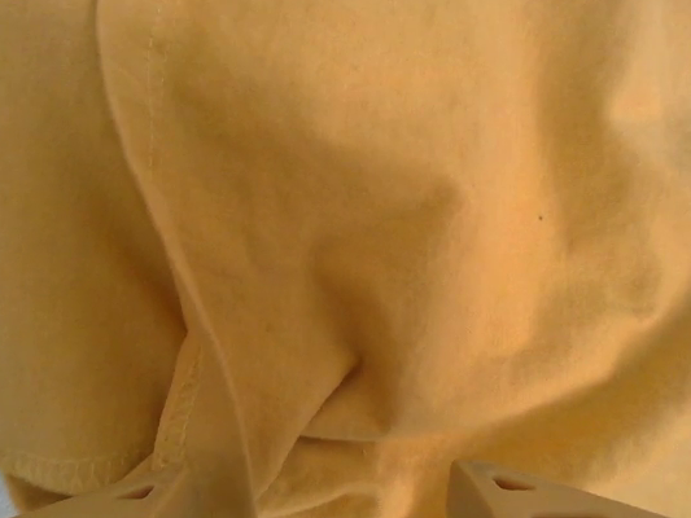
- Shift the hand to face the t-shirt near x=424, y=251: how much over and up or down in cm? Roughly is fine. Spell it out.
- right two centimetres, then up three centimetres
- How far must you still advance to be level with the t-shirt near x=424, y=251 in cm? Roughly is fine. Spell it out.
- four centimetres
